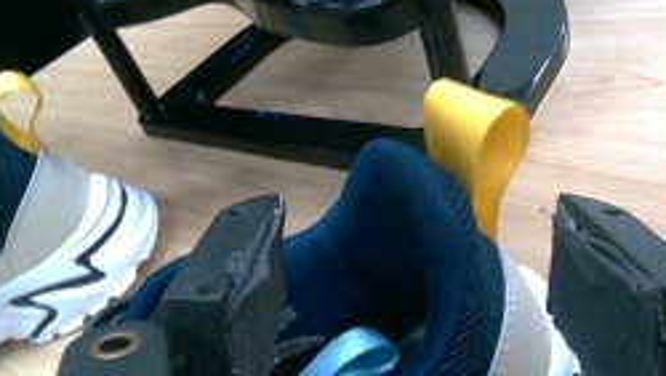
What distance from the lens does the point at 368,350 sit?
0.519ft

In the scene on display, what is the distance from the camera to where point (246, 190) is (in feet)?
1.09

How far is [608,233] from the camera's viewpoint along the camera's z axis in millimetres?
84

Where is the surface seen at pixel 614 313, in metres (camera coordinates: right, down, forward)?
(0.040, 0.018, 0.079)

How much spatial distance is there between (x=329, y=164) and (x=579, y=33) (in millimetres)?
172

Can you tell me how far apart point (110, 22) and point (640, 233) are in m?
0.31

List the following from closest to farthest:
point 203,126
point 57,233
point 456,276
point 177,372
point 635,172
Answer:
point 177,372, point 456,276, point 635,172, point 57,233, point 203,126

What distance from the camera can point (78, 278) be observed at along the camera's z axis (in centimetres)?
28.1

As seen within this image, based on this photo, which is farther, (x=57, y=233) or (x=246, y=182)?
(x=246, y=182)

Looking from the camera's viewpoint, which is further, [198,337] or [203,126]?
[203,126]

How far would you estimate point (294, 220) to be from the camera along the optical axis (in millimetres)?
301

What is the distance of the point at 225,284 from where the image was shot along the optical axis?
2.92 inches

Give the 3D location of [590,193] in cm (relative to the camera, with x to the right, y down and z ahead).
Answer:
(11.3, 0.2, 24.7)

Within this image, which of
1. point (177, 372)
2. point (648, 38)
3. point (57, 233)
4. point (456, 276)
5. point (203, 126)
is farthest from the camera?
point (203, 126)

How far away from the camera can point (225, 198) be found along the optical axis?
0.33m

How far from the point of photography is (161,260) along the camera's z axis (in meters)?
0.31

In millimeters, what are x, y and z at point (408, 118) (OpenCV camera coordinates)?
(44, -40, 335)

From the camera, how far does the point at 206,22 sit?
1.839 feet

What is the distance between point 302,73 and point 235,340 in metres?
0.36

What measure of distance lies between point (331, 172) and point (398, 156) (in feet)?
0.60

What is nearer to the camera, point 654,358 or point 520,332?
point 654,358

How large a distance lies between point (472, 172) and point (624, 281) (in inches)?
2.11

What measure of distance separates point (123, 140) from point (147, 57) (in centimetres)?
14.0
